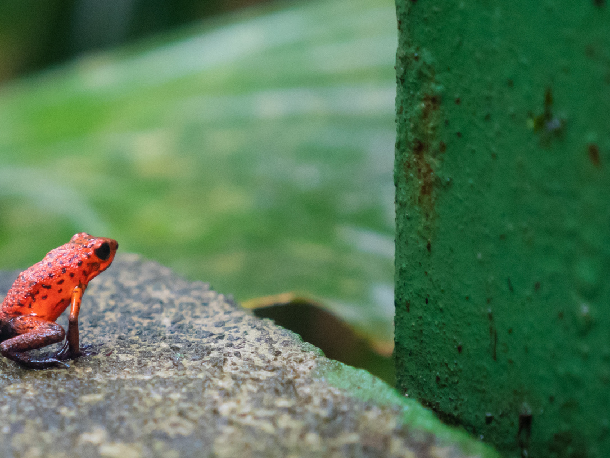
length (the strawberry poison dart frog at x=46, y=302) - 1.9 cm
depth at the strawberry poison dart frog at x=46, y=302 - 14.7 cm
